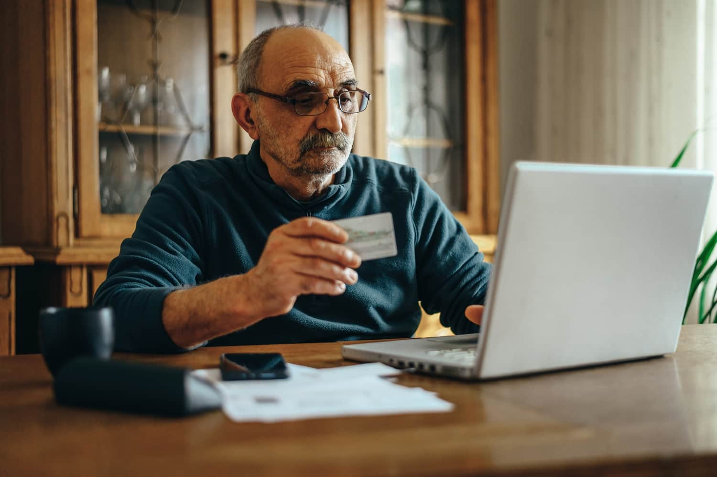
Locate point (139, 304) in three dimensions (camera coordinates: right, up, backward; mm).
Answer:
(-346, -105, -1096)

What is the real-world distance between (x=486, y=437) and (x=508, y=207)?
26cm

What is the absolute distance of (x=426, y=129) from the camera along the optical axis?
9.70 feet

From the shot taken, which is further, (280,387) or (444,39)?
(444,39)

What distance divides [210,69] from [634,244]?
1.95 meters

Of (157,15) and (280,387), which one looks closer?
(280,387)

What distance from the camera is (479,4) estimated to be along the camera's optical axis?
9.79 ft

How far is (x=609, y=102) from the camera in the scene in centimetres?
287

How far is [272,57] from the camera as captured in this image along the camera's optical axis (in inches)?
64.0

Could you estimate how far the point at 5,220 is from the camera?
2445 millimetres

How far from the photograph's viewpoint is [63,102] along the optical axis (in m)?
2.24

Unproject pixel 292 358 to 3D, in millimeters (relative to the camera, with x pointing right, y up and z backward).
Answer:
(-96, -175, -1010)

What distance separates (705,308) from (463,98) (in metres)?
1.28

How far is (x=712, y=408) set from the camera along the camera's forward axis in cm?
72

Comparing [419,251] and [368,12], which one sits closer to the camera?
[419,251]

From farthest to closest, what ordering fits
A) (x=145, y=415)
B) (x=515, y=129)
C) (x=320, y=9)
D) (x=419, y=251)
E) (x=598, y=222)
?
1. (x=515, y=129)
2. (x=320, y=9)
3. (x=419, y=251)
4. (x=598, y=222)
5. (x=145, y=415)

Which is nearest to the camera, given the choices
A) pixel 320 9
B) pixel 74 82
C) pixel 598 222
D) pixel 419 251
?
pixel 598 222

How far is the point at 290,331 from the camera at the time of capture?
1.42 meters

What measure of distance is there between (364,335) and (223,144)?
1276 millimetres

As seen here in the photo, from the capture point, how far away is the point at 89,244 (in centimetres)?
228

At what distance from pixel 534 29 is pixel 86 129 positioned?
209 centimetres

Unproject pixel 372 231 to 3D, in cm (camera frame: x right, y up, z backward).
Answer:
(2, 1, -85)

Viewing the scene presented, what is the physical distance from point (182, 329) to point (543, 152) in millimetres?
2460
